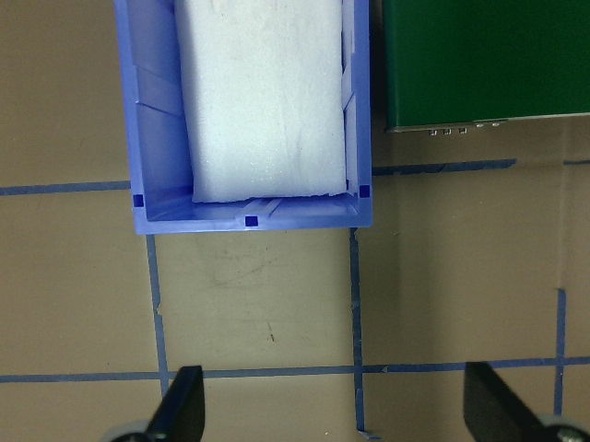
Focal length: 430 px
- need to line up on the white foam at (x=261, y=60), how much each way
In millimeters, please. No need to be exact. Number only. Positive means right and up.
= [-52, +192]
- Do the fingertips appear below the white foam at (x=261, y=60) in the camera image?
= yes
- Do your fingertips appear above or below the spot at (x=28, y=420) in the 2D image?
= above
